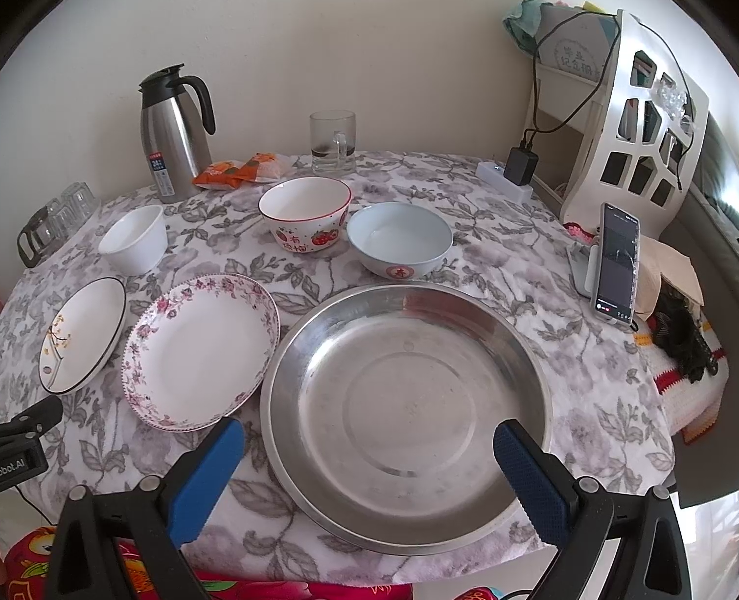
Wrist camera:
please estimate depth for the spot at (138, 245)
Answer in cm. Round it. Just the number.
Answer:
31
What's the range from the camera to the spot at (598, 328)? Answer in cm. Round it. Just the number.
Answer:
30
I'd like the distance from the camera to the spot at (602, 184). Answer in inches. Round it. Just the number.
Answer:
16
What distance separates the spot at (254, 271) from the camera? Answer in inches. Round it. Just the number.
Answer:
14
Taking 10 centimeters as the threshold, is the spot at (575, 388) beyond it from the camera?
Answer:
yes
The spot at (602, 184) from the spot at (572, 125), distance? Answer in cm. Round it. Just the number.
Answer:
14
